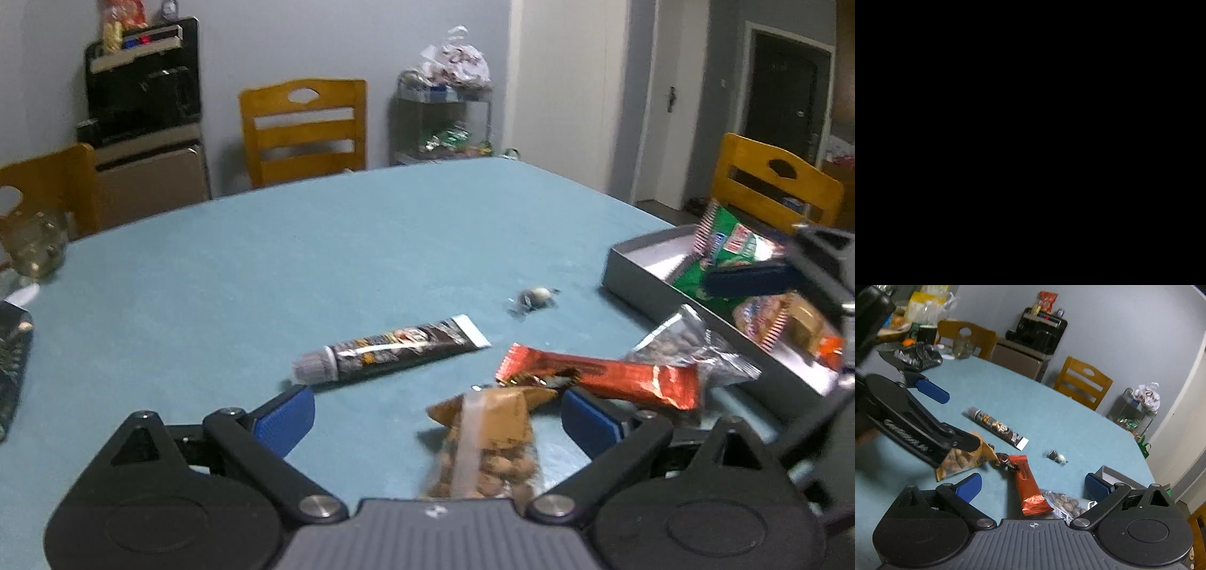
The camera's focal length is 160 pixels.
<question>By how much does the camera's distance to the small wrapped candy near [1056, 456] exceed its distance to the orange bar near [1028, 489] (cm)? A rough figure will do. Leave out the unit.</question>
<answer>10</answer>
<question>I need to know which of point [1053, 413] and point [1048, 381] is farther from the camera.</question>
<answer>point [1048, 381]</answer>
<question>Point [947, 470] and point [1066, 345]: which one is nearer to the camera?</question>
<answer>point [947, 470]</answer>
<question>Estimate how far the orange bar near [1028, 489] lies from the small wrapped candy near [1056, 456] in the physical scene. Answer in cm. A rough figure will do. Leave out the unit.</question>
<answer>12</answer>
